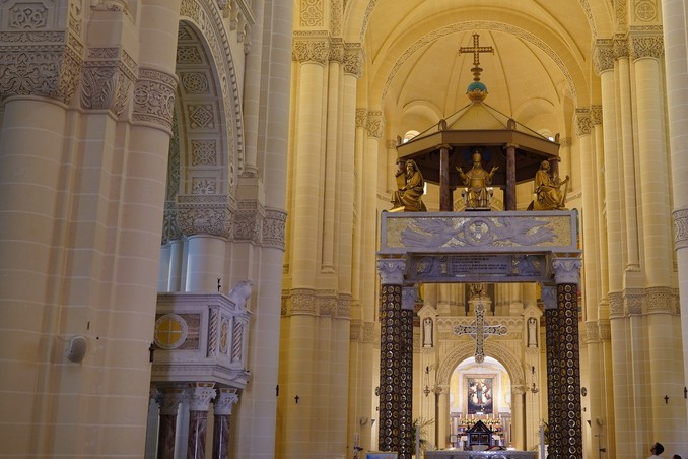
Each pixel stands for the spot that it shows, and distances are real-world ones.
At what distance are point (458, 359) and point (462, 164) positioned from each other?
1859 cm

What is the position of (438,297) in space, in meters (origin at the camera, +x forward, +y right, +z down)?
(42.90, 4.25, 3.01)

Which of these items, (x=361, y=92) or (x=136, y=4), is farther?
(x=361, y=92)

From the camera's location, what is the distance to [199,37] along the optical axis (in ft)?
45.2

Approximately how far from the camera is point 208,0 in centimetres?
1386

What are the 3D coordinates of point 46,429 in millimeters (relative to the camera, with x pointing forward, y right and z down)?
(9278, -2733, 1836)

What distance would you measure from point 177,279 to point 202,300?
325cm

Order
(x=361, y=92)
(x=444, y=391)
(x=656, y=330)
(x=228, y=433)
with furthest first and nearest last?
(x=444, y=391) → (x=361, y=92) → (x=656, y=330) → (x=228, y=433)

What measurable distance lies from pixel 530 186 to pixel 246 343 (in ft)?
95.4

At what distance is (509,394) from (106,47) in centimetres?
3466

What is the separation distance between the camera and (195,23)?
44.0ft

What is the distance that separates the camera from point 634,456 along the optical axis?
21.7 meters

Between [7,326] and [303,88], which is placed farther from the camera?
[303,88]

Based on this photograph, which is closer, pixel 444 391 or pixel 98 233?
pixel 98 233

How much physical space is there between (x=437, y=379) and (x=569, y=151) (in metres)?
11.7

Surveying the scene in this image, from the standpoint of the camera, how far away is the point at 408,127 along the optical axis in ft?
130

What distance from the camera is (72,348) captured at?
9.36 m

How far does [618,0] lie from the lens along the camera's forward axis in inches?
986

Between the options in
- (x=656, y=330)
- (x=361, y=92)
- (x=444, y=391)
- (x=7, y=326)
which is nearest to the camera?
(x=7, y=326)

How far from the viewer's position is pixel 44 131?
9558 mm

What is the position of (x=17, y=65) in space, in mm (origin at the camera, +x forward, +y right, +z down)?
(9559, -3125, -1585)

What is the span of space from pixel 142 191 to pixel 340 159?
15269 millimetres

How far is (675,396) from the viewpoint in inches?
815
